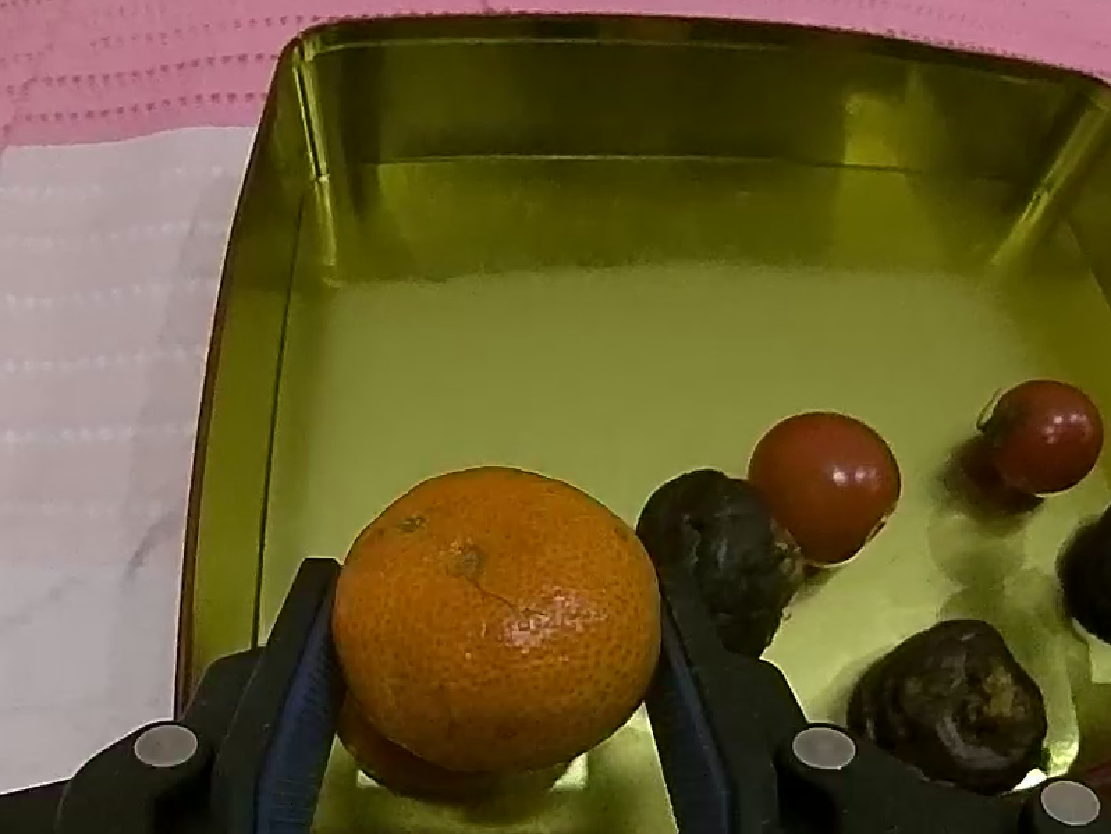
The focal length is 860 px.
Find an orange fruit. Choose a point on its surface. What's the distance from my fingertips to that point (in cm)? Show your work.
Where the fingertips would meet: pixel (484, 579), depth ≈ 13.1 cm
Orange fruit: pixel (497, 600), depth ≈ 9.3 cm
Ahead = object depth - fingertip depth = 9.3 - 13.1 = -3.8 cm
Right of the fingertips ≈ 0.2 cm
Down from the fingertips ≈ -0.7 cm
Distance = √(ahead² + right² + down²) = √((-3.8)² + 0.2² + (-0.7)²) = 3.9 cm
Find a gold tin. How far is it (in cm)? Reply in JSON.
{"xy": [574, 249], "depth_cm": 21.3}
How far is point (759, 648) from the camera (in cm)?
13.8
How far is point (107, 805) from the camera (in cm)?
6.5
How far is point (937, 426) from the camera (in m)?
0.19
